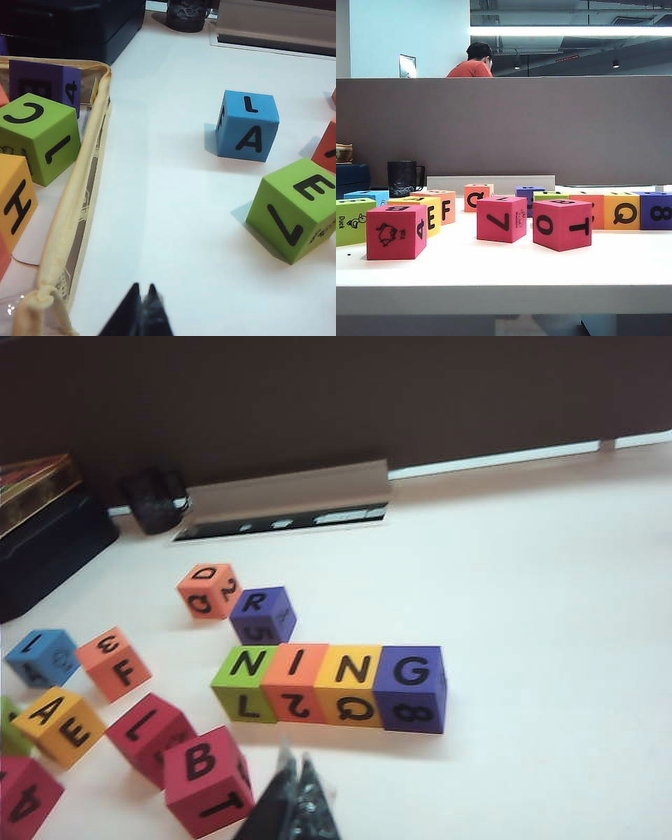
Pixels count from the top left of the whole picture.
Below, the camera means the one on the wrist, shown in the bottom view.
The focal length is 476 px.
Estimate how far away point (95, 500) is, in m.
0.84
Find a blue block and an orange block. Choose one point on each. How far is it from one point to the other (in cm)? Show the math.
Blue block: pixel (40, 657), depth: about 54.1 cm
Orange block: pixel (208, 589), depth: about 57.1 cm
Offset in the image plane: about 19.4 cm
Depth offset = 57.1 - 54.1 = 3.0 cm
Distance = sqrt(offset in the image plane^2 + depth offset^2) = sqrt(19.4^2 + 3.0^2) = 19.6 cm
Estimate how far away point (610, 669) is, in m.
0.40
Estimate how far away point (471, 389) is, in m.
0.68
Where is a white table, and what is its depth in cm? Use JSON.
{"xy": [546, 600], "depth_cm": 48.3}
